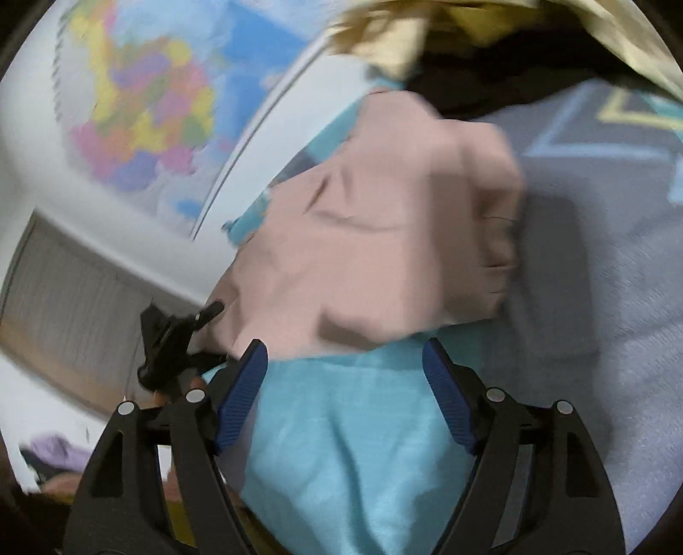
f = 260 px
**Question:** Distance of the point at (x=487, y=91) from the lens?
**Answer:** I'd say 0.159 meters.

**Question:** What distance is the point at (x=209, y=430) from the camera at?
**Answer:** Estimated at 0.062 meters.

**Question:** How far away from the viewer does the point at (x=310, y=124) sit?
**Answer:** About 0.368 meters.

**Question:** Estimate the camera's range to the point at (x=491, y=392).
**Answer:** 0.072 meters or so.

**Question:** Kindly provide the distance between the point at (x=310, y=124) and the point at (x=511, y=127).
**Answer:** ~0.309 meters

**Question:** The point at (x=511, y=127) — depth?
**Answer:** That's 0.154 meters.

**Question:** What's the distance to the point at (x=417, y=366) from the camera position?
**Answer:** Around 0.149 meters.

